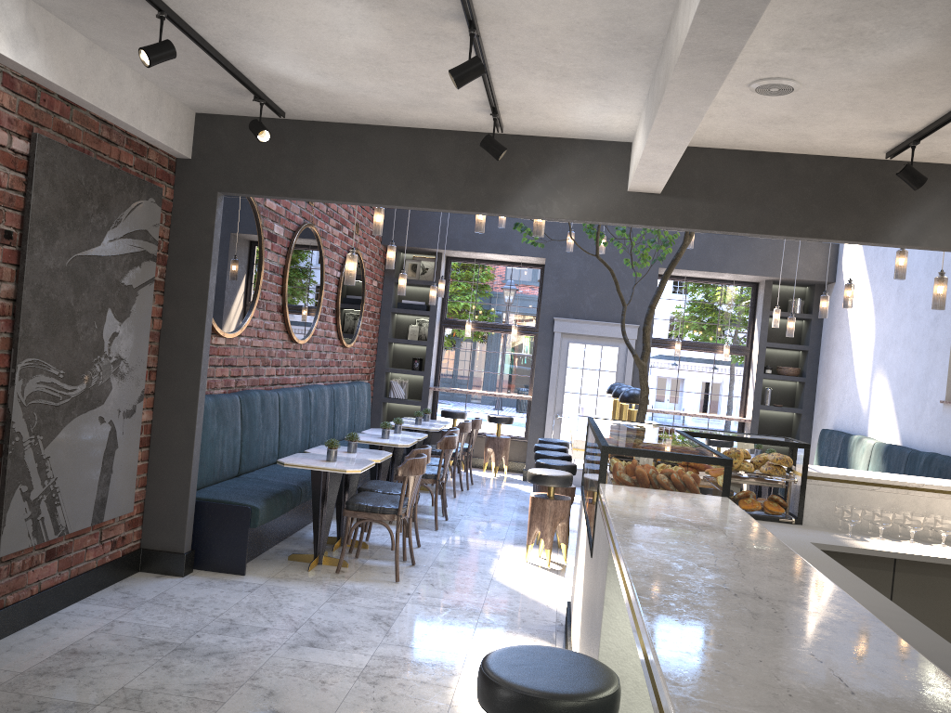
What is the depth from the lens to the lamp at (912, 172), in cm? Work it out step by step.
Opposite edges: (915, 145), (898, 177)
Actual size parallel to the image plane: about 19.4 cm
Size in the image = sqrt((915 - 898)^2 + (177 - 145)^2) = 36 px
Focal length: about 820 px
Depth = focal length * actual size / size in the image = 820 * 19.4 / 36 = 441.9 cm
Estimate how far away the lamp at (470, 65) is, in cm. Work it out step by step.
Opposite edges: (469, 34), (483, 73)
Actual size parallel to the image plane: about 17.7 cm
Size in the image = sqrt((483 - 469)^2 + (73 - 34)^2) = 41 px
Depth = focal length * actual size / size in the image = 820 * 17.7 / 41 = 354.0 cm
